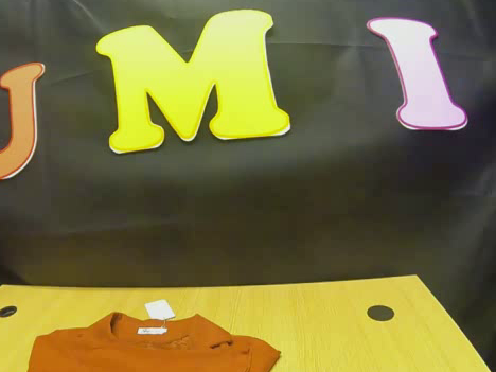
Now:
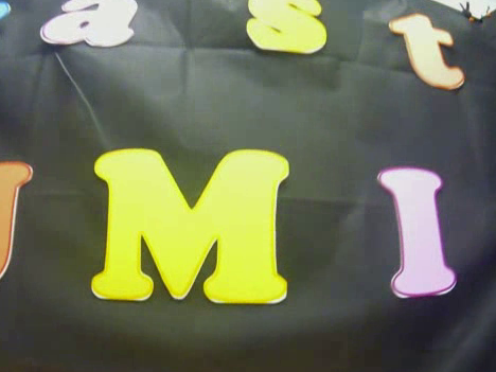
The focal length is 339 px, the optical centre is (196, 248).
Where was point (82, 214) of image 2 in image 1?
[92, 88]
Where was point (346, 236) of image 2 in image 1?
[336, 74]
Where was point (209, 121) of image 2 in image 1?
out of view
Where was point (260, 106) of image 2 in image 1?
out of view
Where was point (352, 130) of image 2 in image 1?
out of view
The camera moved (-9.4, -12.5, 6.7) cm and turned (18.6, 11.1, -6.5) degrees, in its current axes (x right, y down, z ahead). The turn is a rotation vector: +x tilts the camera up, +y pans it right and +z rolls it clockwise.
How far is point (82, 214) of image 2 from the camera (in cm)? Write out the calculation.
Same point in image 1: (92, 88)
Lens distortion: too large to triangulate
Estimated depth: about 58.7 cm
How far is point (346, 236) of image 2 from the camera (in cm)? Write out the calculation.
Same point in image 1: (336, 74)
Lens distortion: too large to triangulate
Estimated depth: about 57.2 cm
